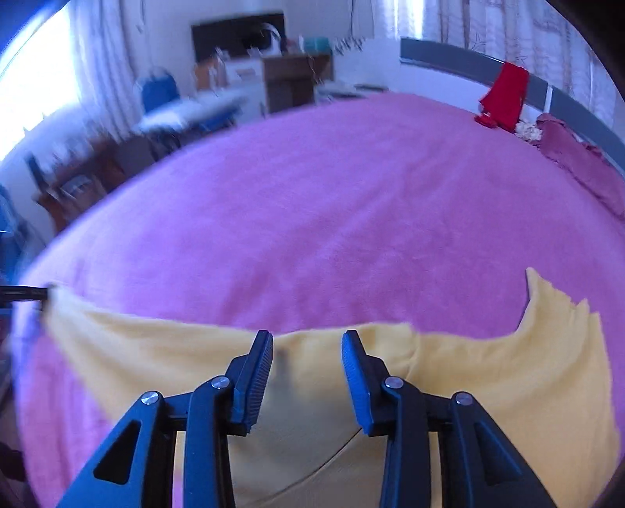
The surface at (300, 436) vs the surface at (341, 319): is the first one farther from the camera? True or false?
false
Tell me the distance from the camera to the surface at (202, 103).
76.5 centimetres
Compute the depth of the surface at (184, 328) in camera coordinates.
14.3 centimetres
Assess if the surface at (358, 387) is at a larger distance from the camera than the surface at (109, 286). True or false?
false
